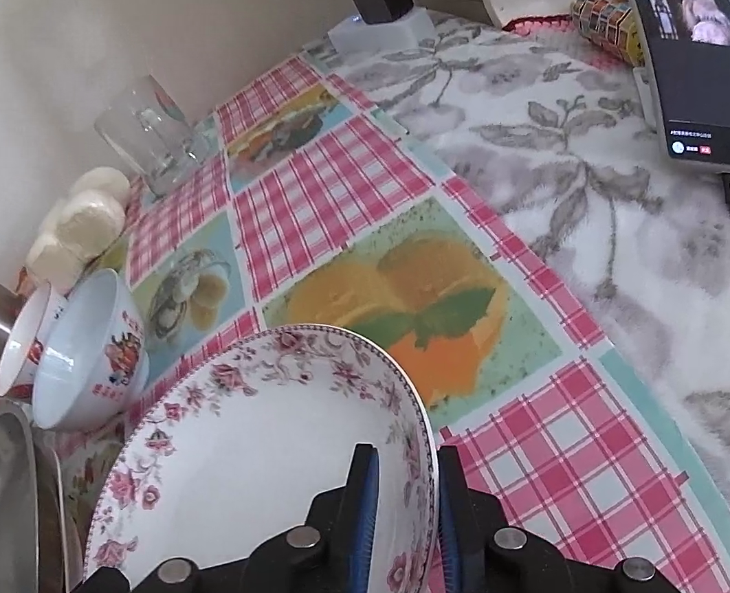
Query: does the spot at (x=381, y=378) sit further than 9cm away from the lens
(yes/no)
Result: Yes
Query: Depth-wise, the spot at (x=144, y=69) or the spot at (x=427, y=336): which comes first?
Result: The spot at (x=427, y=336)
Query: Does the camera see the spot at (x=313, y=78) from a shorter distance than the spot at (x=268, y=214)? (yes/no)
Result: No
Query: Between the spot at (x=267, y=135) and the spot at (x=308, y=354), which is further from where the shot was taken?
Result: The spot at (x=267, y=135)
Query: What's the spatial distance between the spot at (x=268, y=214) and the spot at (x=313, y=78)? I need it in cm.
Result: 21.4cm
